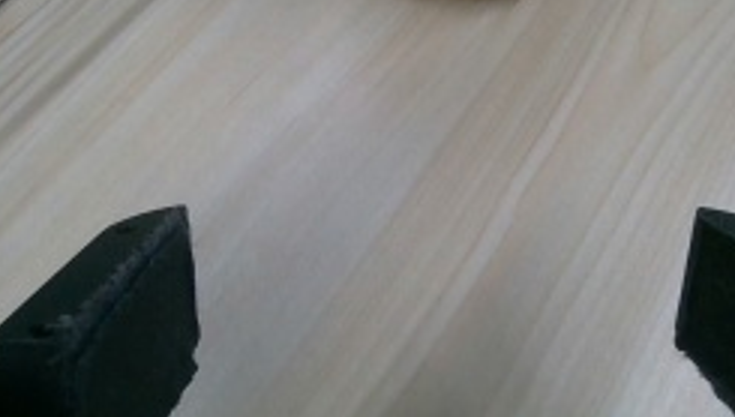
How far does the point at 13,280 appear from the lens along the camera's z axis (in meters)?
0.17

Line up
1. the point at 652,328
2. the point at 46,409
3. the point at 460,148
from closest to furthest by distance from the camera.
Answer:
1. the point at 46,409
2. the point at 652,328
3. the point at 460,148

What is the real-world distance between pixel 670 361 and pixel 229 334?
0.11 m

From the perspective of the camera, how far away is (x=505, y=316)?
161 mm

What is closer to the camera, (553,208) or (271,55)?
(553,208)

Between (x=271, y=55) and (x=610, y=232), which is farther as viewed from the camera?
(x=271, y=55)

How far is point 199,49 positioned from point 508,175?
99 millimetres

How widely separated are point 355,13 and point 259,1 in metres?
0.03

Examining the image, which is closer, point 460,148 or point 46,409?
point 46,409

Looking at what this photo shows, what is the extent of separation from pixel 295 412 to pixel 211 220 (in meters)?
0.06

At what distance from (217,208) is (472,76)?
0.08m

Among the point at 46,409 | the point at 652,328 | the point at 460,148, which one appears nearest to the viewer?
the point at 46,409

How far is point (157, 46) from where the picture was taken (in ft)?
0.64

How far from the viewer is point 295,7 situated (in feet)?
0.66

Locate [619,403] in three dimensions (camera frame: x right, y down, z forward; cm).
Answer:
(6.0, 4.6, 15.2)

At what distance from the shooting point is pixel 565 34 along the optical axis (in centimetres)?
19.6

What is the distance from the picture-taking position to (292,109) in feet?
0.61

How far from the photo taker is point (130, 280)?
0.08 metres

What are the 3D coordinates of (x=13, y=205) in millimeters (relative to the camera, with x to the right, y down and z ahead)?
(-95, -1, 175)

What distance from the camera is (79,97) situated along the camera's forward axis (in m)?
0.19

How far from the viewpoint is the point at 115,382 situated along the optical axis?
7.3 centimetres

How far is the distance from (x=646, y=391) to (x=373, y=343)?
0.217 ft

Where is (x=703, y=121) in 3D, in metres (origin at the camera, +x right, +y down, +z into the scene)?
(0.096, -0.025, 0.183)
